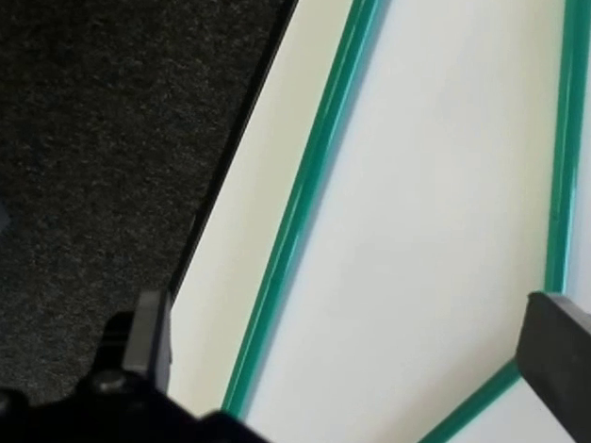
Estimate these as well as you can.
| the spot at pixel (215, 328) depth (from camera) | 26cm |
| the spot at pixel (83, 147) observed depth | 97cm |
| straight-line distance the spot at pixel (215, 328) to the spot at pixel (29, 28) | 79cm |
